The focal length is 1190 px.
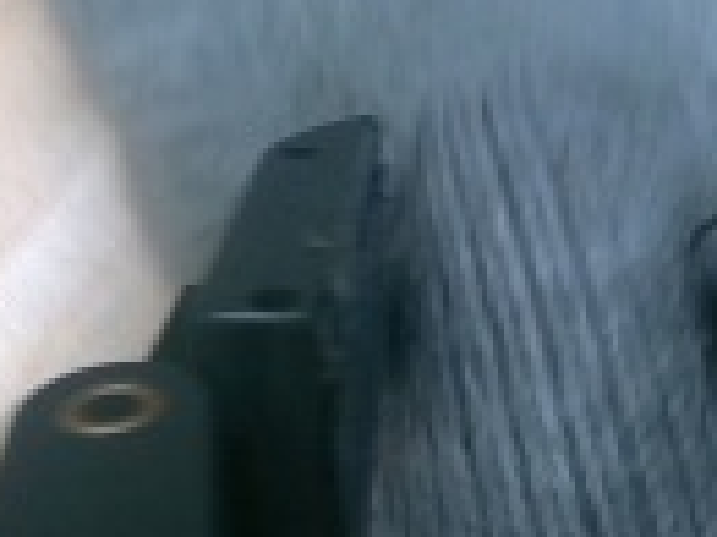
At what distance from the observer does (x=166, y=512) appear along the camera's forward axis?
6.7cm

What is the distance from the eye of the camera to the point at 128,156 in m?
0.141

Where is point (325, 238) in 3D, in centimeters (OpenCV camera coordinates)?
(-0.2, -0.2, 8.7)

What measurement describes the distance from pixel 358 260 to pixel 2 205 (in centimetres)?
7.4

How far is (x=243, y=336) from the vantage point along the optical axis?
7.9cm

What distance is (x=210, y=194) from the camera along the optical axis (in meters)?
0.128

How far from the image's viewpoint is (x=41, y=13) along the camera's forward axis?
0.156 meters

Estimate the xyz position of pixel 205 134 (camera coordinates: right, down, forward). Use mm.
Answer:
(-16, -14, 128)

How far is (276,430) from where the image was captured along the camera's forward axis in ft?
0.262

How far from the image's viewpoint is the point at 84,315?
145 millimetres

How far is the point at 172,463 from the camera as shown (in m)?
0.071

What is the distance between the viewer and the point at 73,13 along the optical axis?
5.48 inches

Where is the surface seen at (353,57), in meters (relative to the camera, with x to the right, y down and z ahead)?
(0.000, -0.022, 0.123)

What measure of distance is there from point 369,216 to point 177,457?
31 mm
